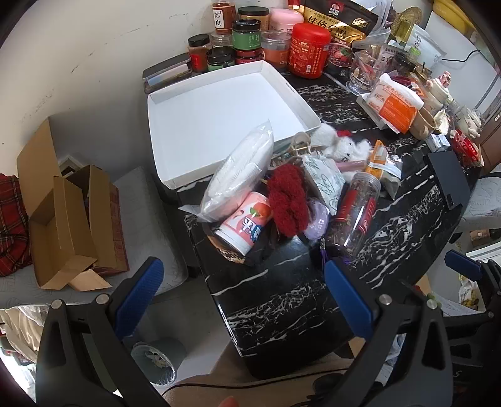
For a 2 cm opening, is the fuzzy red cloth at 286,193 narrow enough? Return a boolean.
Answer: False
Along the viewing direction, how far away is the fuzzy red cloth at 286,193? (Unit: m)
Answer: 0.244 m
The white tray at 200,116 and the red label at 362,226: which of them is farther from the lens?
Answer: The white tray
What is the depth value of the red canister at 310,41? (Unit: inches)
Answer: 12.8 in
